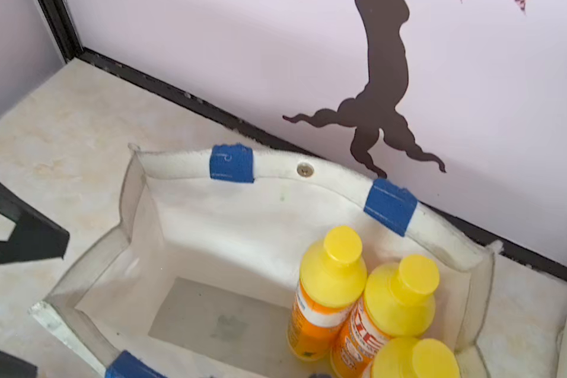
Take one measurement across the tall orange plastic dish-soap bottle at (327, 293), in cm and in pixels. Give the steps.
Real size ≈ 4.7 cm
Endpoints: (297, 288), (356, 299)
Size in the image = √((356 - 297)² + (299 - 288)²) = 60 px
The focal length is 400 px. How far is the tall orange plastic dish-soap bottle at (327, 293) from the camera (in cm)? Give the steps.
Distance = focal length × real size / size in the image = 400 × 4.7 / 60 = 31.3 cm
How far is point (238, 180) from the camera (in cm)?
36.1
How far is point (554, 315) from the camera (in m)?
0.502
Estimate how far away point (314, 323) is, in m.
0.358
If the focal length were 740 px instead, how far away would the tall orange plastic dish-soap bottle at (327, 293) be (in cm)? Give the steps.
Distance = focal length × real size / size in the image = 740 × 4.7 / 60 = 58.0 cm
